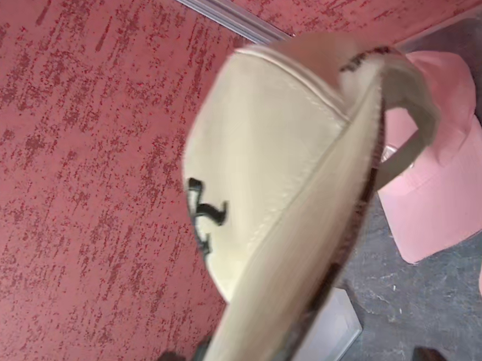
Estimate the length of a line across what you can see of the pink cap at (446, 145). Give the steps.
Physical size: about 23.9 cm
Endpoints: (423, 258), (464, 62)
Apparent size = sqrt((464 - 423)^2 + (258 - 62)^2) = 200 px
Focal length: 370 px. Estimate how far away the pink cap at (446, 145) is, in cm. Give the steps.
Distance = focal length * physical size / apparent size = 370 * 23.9 / 200 = 44.2 cm
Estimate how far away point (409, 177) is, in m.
0.448
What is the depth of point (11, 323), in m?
0.547
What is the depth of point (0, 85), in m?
0.555
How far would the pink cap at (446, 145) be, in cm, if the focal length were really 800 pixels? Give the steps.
Distance = focal length * physical size / apparent size = 800 * 23.9 / 200 = 95.6 cm
